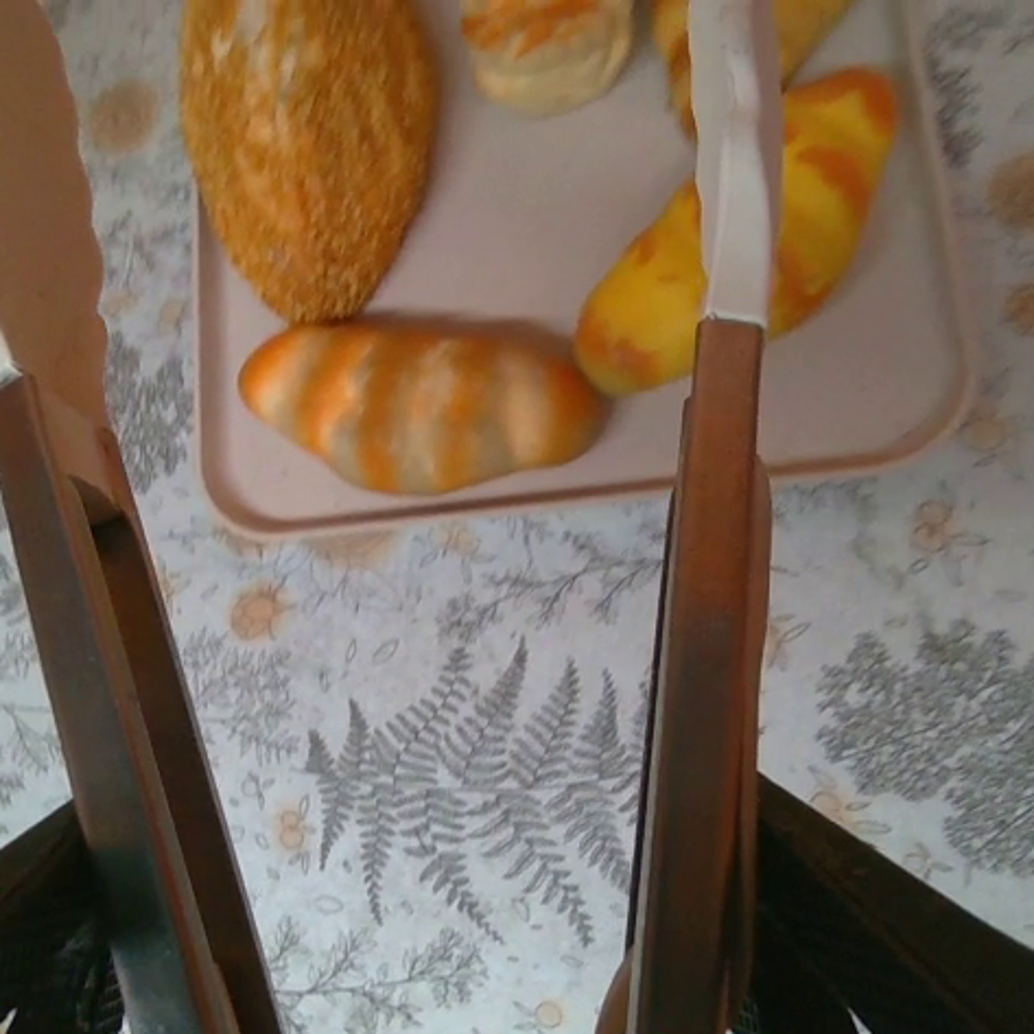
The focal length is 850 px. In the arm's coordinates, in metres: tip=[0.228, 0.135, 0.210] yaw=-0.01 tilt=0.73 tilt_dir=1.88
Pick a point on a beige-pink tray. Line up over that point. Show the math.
Beige-pink tray: at (536, 202)
Going straight down, the gripper lands at: (586, 747)
Error right in the picture ≈ -0.005 m
Error up in the picture ≈ 0.199 m
Picture right, in the arm's axes = (cos(yaw), sin(yaw)) = (cos(-0.01), sin(-0.01)) = (1.000, -0.010)
Picture up, in the arm's axes = (-sin(yaw), cos(yaw)) = (0.010, 1.000)
Move = error right · picture right + error up · picture up = -0.005 · (1.000, -0.010) + 0.199 · (0.010, 1.000) = (-0.003, 0.199) m
Target = tip + move = (0.228, 0.135) + (-0.003, 0.199) = (0.225, 0.334) m
Distance to move = √((-0.003)² + 0.199²) = 0.199 m
Lined up before moving (within 0.02 m)? 0.199 ≥ 0.02, so no
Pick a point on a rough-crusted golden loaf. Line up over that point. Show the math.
Rough-crusted golden loaf: at (307, 97)
Going straight down, the gripper lands at: (586, 747)
Error right in the picture ≈ -0.074 m
Error up in the picture ≈ 0.217 m
Picture right, in the arm's axes = (cos(yaw), sin(yaw)) = (cos(-0.01), sin(-0.01)) = (1.000, -0.010)
Picture up, in the arm's axes = (-sin(yaw), cos(yaw)) = (0.010, 1.000)
Move = error right · picture right + error up · picture up = -0.074 · (1.000, -0.010) + 0.217 · (0.010, 1.000) = (-0.072, 0.218) m
Target = tip + move = (0.228, 0.135) + (-0.072, 0.218) = (0.156, 0.353) m
Distance to move = √((-0.072)² + 0.218²) = 0.230 m
Lined up before moving (within 0.02 m)? 0.230 ≥ 0.02, so no
